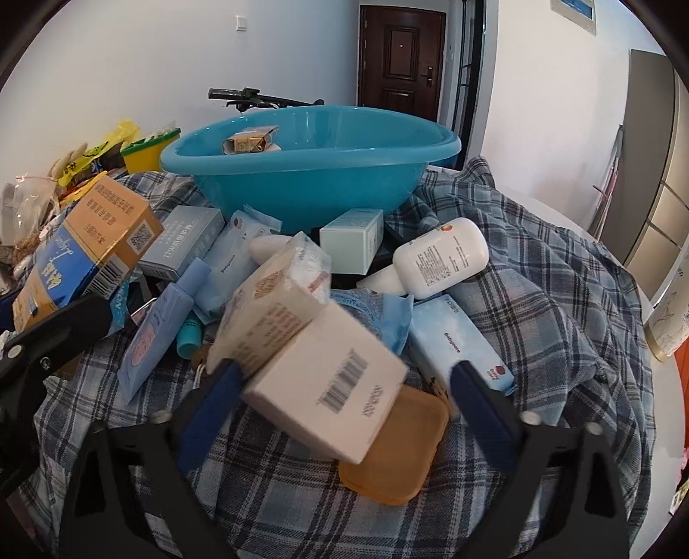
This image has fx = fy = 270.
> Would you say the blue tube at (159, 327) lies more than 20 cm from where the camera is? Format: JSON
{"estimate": false}
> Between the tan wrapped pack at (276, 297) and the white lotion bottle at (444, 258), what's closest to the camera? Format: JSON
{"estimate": "tan wrapped pack"}
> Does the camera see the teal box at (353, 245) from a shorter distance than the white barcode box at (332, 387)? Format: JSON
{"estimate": false}
